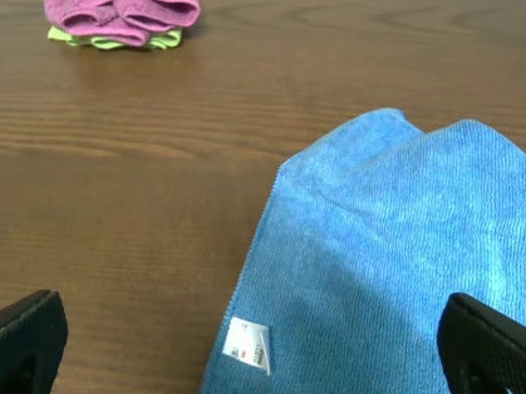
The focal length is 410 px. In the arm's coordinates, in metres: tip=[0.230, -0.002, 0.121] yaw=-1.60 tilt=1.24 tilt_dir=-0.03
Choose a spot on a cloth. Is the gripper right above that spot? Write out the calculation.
Cloth: pixel (434, 255)
Where the gripper would land: below the image
Error right in the image ≈ 0.117 m
Error up in the image ≈ 0.094 m
Image right, in the arm's axes = (cos(yaw), sin(yaw)) = (cos(-1.60), sin(-1.60)) = (-0.029, -1.000)
Image up, in the arm's axes = (-sin(yaw), cos(yaw)) = (1.000, -0.029)
Move = error right * image right + error up * image up = 0.117 * (-0.029, -1.000) + 0.094 * (1.000, -0.029) = (0.091, -0.120) m
Target = tip + move = (0.230, -0.002) + (0.091, -0.120) = (0.321, -0.122) m
Length of the move = sqrt(0.091^2 + (-0.120)^2) = 0.151 m
Lined up (within 0.02 m)? 0.151 >= 0.02, so no
